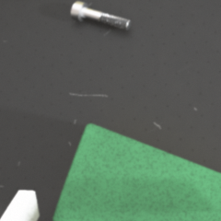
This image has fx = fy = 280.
Question: Let me know the depth of the sponge at <147, 203>. Give it in centimeters. Tell me briefly.
Answer: Depth: 15 cm.

Question: Estimate the distance that separates the sponge at <147, 203> and the bolt at <85, 13>. Give it in centimeters. Tell me briefly.
Answer: roughly 14 cm

Question: 10 cm — is pixel <167, 45> closer than that to the camera? Reply YES or NO.
Answer: NO

